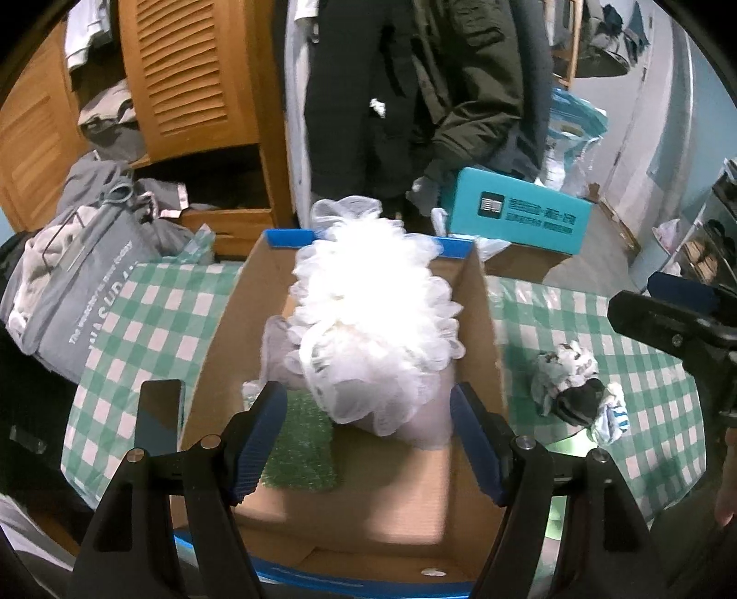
**Question:** Camera-to-pixel (417, 369) range (centimetres)? A rough figure will do. Don't use digits.
**Answer:** twenty centimetres

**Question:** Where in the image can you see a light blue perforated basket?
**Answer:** no light blue perforated basket in view

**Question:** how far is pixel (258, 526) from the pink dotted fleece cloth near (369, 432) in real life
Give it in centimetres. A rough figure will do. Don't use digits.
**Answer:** no pink dotted fleece cloth in this image

